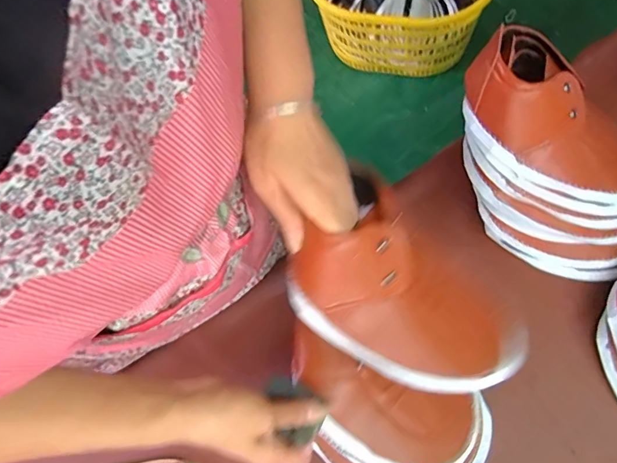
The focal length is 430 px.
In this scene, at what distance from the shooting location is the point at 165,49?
0.22 m

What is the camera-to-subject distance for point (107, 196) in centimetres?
20.5

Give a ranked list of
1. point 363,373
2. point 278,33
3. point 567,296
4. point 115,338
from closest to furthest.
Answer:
point 278,33 < point 115,338 < point 363,373 < point 567,296

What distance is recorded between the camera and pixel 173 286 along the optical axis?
1.292 feet

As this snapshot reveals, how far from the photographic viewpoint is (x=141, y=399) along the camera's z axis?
36.9 centimetres

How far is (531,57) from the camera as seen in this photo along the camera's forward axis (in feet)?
1.64

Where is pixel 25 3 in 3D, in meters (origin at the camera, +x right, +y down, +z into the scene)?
(-0.095, -0.077, 0.171)

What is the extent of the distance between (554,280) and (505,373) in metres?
0.23

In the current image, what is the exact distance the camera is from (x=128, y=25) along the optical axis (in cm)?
20.1

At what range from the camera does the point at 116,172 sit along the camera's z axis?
203 mm

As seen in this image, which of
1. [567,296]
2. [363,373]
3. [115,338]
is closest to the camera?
[115,338]

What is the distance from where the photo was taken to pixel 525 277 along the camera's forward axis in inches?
21.41

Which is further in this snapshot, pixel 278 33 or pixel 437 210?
pixel 437 210

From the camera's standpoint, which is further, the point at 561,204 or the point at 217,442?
the point at 561,204

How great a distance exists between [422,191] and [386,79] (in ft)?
3.72

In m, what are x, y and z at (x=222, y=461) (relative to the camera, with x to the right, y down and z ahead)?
(-0.102, 0.276, 0.512)

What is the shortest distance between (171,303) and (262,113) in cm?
18.6

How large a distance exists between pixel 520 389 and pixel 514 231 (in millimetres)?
200

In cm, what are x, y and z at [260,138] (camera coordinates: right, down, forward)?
(-3.5, -7.1, 34.9)

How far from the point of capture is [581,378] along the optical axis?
48.6 cm

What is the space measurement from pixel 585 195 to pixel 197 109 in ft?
1.35

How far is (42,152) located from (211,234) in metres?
0.23

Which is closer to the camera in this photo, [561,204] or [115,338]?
[115,338]
